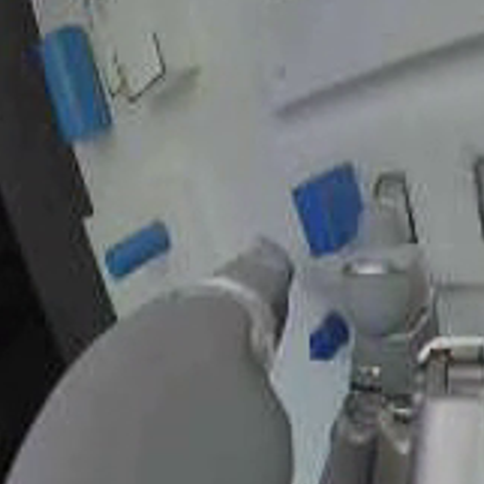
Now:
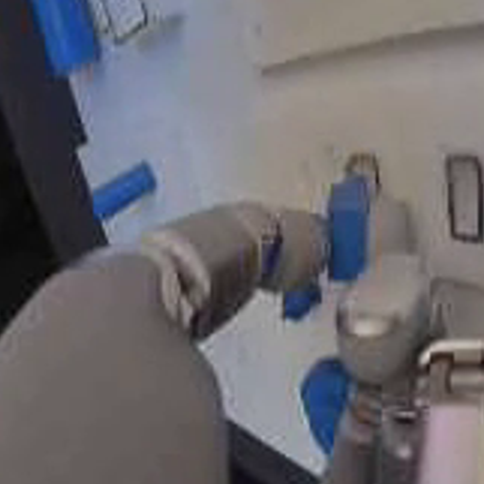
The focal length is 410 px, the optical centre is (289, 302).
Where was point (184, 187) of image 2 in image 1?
[199, 240]
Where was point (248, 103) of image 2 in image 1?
[267, 146]
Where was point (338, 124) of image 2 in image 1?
[362, 151]
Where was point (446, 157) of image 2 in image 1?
[473, 160]
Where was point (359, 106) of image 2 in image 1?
[382, 129]
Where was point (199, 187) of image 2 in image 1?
[215, 238]
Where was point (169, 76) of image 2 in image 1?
[184, 132]
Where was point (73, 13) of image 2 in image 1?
[83, 78]
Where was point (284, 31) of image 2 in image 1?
[305, 66]
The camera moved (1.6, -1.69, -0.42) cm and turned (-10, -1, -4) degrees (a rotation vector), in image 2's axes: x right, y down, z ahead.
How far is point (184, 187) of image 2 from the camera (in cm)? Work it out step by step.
Match in image 1: (199, 240)
Lens distortion: too large to triangulate
Depth ≈ 22.7 cm
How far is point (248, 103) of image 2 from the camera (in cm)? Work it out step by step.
Match in image 1: (267, 146)
Lens distortion: too large to triangulate
Depth ≈ 17.0 cm
